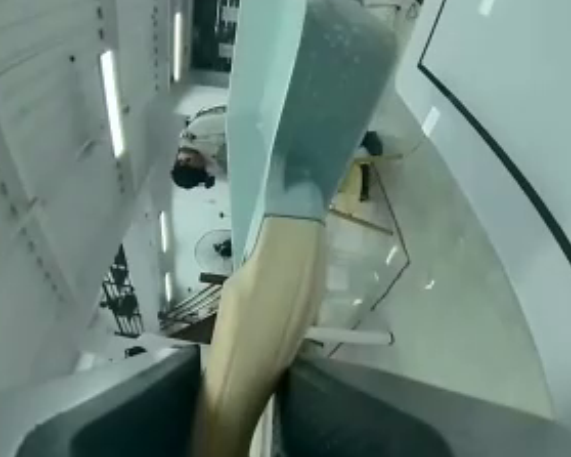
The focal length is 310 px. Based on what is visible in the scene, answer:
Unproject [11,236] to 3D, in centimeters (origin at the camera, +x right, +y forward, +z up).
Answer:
(-239.4, 210.4, -12.5)

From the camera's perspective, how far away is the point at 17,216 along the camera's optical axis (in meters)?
2.200

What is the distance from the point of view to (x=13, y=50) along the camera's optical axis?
1664 mm

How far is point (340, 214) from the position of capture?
2.159 metres

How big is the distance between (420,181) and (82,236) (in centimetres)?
391.1

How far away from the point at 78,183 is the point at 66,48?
1.607 m

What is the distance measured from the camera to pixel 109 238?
413.0cm

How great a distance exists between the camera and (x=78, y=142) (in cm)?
304.8

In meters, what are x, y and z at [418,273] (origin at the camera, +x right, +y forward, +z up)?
(0.805, 1.848, -0.276)

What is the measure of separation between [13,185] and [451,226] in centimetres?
318.5

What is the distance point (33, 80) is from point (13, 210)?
3.965 feet

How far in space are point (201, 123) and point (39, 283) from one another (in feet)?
8.424

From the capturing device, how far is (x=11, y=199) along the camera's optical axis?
207.6 centimetres

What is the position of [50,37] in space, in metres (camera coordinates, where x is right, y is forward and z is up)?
(-2.163, 2.063, 1.777)

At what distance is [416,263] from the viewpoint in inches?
74.04

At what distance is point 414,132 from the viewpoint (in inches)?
78.48

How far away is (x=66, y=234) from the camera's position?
124.11 inches

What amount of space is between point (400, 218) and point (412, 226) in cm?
17.2
